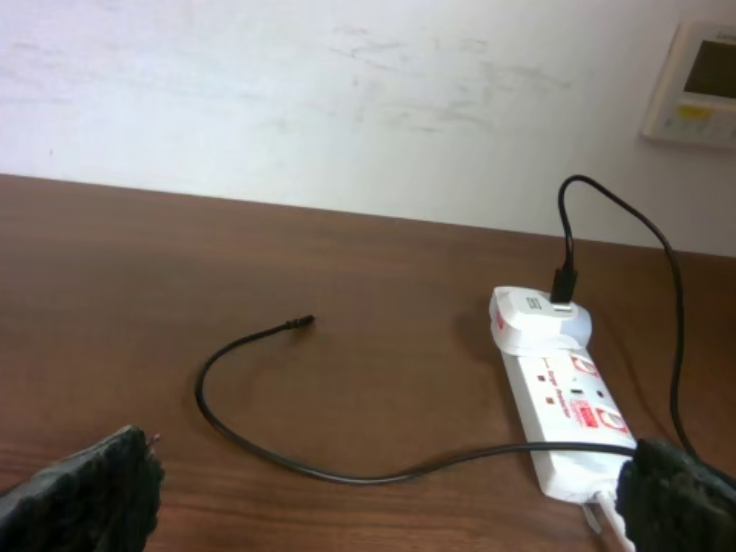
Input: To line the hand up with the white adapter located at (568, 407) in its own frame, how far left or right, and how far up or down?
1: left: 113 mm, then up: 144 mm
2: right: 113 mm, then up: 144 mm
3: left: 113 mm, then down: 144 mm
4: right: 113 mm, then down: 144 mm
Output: 4
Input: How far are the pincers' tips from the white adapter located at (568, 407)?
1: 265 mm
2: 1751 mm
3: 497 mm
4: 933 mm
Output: 1
